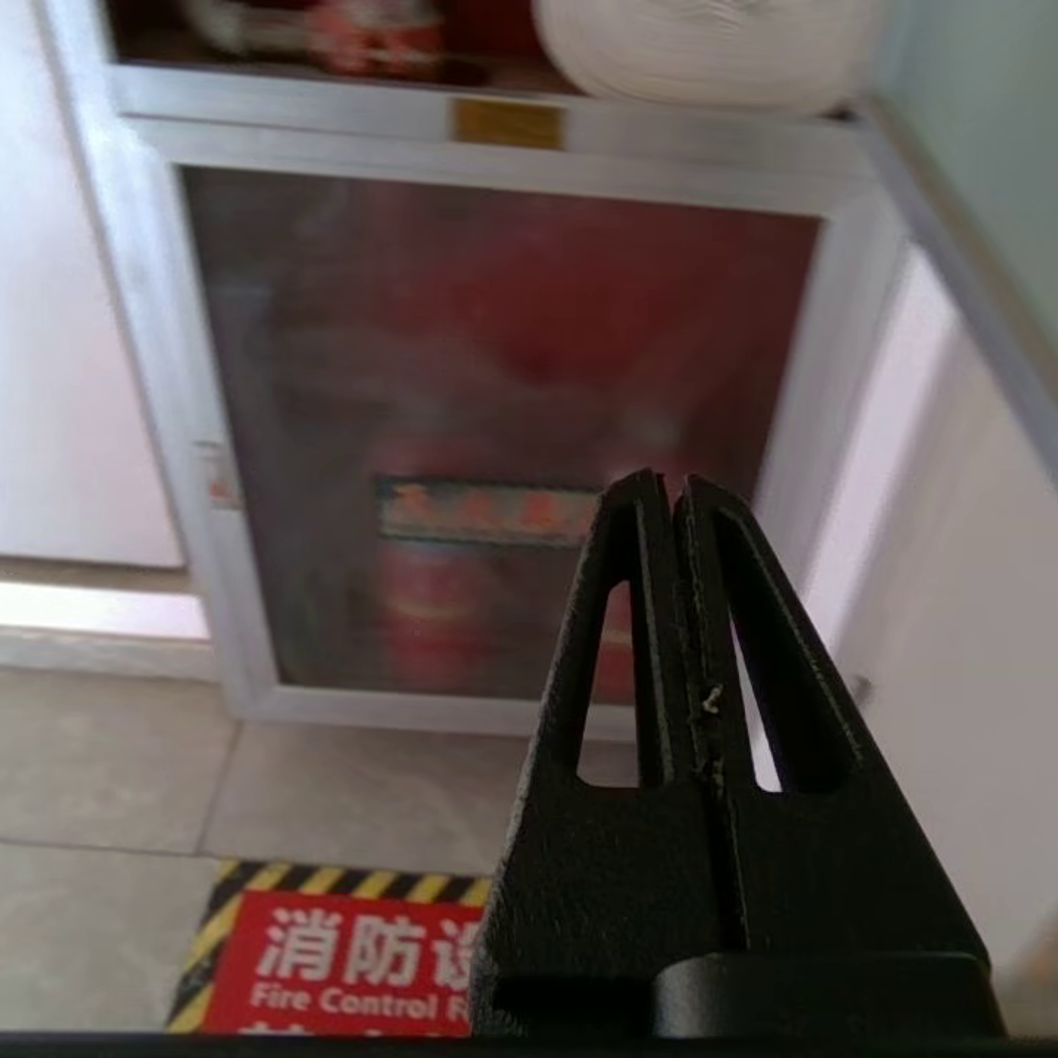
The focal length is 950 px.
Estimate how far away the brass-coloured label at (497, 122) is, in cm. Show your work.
Actual span ≈ 9.0 cm
Edge pixels: (451, 118), (563, 128)
Span in pixels = sqrt((563 - 451)^2 + (128 - 118)^2) = 112 px
Depth = focal length * actual span / span in pixels = 950 * 9.0 / 112 = 76.3 cm
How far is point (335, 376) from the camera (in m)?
0.930
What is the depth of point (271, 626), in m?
1.163
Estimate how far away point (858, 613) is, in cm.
90.1
